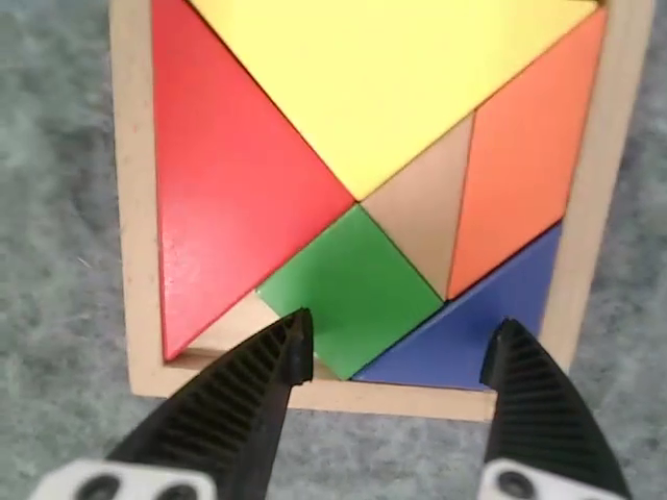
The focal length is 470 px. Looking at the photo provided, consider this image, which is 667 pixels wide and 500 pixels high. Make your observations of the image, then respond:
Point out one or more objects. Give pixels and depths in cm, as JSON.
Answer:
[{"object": "green square", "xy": [354, 291], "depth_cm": 12.3}, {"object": "red triangle", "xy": [230, 189], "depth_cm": 11.7}, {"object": "yellow triangle", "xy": [386, 73], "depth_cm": 10.9}, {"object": "square wooden tray", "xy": [129, 208], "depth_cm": 11.9}]

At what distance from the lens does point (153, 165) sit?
0.12 meters

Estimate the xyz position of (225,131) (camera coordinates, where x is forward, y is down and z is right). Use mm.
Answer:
(113, -29, -29)

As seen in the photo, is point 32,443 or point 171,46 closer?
point 171,46

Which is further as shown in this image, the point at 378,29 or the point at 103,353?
the point at 103,353

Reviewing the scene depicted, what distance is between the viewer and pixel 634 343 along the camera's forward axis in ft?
0.45

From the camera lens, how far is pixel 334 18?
106mm

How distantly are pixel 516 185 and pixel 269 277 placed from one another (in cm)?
6.6

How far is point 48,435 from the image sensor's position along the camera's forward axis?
14.8 cm

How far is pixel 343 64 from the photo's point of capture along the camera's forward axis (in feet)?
0.36

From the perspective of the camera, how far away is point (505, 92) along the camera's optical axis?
0.358ft

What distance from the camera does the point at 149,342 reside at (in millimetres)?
130

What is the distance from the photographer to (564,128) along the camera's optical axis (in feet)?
0.36

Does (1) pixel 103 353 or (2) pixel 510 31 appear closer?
(2) pixel 510 31

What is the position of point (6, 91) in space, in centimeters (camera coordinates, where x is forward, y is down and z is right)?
(12.1, -4.1, -8.7)

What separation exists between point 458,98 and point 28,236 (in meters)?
0.12

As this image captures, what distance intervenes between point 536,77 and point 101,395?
0.15 m

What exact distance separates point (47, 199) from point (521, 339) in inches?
5.04
